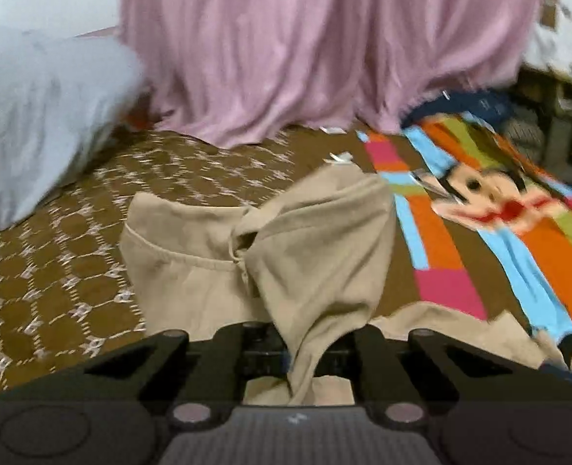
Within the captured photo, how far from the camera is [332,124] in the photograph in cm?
123.2

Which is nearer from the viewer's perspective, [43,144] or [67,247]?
[67,247]

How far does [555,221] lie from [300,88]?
2.782ft

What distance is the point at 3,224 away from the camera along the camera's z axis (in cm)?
58.2

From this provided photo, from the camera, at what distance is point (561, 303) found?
40.0cm

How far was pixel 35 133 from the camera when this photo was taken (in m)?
0.646

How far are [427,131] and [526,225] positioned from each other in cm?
55.7

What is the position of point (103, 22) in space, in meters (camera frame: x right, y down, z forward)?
(-0.740, -0.825, 1.133)

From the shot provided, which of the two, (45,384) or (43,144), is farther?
(43,144)

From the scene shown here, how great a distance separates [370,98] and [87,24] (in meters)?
1.188

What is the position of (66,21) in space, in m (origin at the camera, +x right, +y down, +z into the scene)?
(-0.927, -0.862, 1.113)

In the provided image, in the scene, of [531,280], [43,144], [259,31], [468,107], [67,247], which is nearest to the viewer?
[531,280]

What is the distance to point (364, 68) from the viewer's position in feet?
4.081

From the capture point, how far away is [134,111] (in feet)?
4.175

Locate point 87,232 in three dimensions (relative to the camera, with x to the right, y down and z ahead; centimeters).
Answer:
(-36.2, 0.2, 58.8)

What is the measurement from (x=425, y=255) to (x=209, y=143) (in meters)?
0.666

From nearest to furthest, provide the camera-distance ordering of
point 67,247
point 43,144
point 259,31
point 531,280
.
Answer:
point 531,280 → point 67,247 → point 43,144 → point 259,31

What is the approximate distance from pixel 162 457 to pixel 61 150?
83.8 cm

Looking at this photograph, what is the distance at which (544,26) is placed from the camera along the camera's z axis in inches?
45.13

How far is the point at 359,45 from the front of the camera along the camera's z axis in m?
1.130

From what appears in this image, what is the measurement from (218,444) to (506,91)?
1568 mm

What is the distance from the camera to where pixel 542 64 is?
1.045 meters
